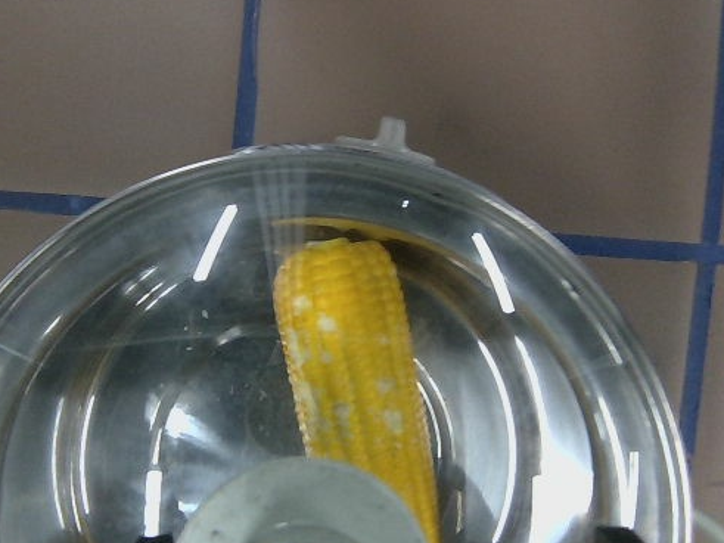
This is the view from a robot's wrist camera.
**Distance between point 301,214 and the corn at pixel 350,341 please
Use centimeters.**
about 5.2 cm

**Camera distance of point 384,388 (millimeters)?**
about 247 mm

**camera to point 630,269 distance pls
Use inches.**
about 13.9 in

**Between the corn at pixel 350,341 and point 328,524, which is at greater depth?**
the corn at pixel 350,341

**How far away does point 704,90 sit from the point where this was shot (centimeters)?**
about 35.4 cm

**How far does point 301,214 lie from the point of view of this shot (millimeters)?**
about 220 mm

